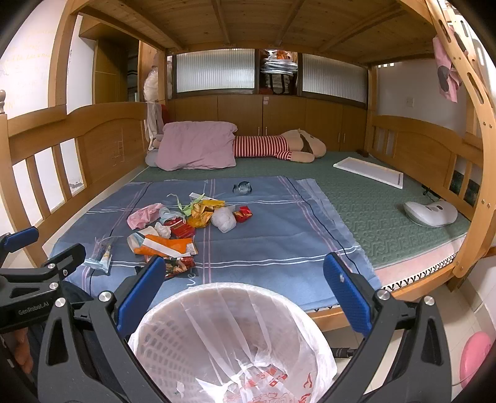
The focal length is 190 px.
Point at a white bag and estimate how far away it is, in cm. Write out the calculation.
Pixel: (223, 219)
Edges: (216, 209), (229, 230)
Size in the image = √((229 − 216)² + (230 − 209)²) = 25 px
Physical size ≈ 7.1 cm
Depth = focal length × physical size / size in the image = 190 × 7.1 / 25 = 54.0 cm
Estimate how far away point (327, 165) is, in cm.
117.3
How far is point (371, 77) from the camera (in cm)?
124.3
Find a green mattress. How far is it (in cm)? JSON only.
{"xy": [369, 206], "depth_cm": 68.5}
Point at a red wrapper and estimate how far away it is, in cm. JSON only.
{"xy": [245, 213], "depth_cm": 59.7}
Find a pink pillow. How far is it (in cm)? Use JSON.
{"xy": [190, 144], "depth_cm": 111.6}
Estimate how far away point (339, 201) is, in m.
0.729
